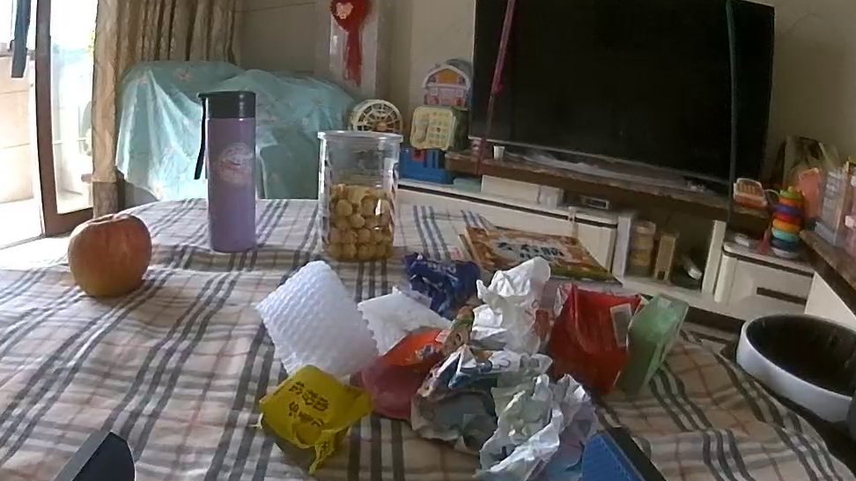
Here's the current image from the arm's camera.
Question: Camera's view: is rightward or leftward the way to push the biscuit jar so it ends up touching the black liner?
Answer: rightward

Question: If this photo were printed on thin paper and viewed through the back against a light, would the black liner appear to the left or right of the yellow packet near (313,407)?
Answer: left

Question: From the camera's angle, does the yellow packet near (313,407) head right if it's pushed away from the crumpled foil wrapper?
Answer: no

Question: If a robot cleared objects in order of distance from the camera, farthest first, would the black liner be cleared before the yellow packet near (313,407)?
Answer: yes

Question: Measuring how far the crumpled foil wrapper is from the biscuit jar, with the tape's end hooked on the biscuit jar, which way does the tape run across the photo: left or right?
Answer: right

Question: Is the apple closest to the left or right edge of the photo?
Answer: left

